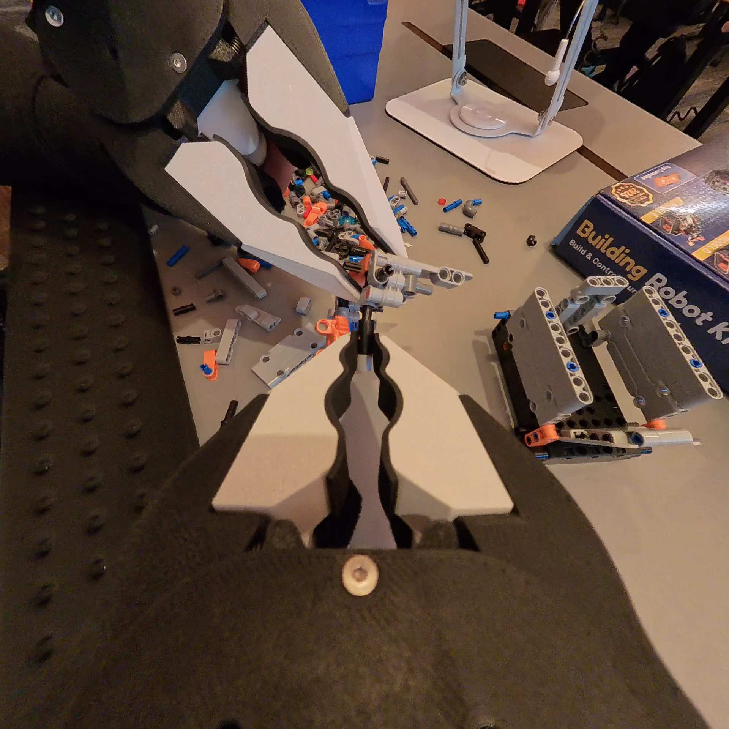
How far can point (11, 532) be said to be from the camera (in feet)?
0.510

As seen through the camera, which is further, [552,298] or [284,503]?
[552,298]

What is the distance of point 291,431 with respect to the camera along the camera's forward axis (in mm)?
81

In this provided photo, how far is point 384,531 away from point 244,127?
224mm

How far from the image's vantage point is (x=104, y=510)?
0.531 ft

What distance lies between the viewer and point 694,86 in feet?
6.479

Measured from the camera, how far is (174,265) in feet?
0.885

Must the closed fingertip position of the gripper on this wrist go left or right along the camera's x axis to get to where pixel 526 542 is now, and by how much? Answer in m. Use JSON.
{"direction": "right", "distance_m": 0.030}

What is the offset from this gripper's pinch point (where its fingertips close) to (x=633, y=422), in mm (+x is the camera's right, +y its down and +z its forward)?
(178, 53, 51)

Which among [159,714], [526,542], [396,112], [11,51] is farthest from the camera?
[396,112]

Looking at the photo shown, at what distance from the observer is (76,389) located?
0.192 m

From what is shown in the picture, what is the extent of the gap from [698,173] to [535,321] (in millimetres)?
246

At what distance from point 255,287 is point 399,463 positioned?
22.3 cm

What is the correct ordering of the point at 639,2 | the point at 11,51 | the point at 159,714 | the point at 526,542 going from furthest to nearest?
the point at 639,2 > the point at 11,51 > the point at 526,542 > the point at 159,714

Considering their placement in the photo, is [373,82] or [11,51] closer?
[11,51]

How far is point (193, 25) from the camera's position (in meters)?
0.111

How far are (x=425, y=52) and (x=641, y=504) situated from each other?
0.689m

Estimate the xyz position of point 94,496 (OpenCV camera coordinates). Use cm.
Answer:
(-14.5, 7.1, 16.5)

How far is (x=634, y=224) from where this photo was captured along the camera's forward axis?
0.230 metres

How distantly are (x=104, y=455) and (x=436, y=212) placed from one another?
0.341m

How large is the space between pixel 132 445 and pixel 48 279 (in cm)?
16.1

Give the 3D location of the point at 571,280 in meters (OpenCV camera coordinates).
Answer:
(0.190, -0.078, 0.281)

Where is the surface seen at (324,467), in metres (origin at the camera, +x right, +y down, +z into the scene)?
(-0.009, 0.024, 0.071)

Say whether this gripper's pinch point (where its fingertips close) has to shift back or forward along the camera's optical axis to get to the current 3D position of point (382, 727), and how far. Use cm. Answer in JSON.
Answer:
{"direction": "back", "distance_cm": 11.6}

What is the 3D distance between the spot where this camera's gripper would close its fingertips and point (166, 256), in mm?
231

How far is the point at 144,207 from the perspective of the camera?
11.71 inches
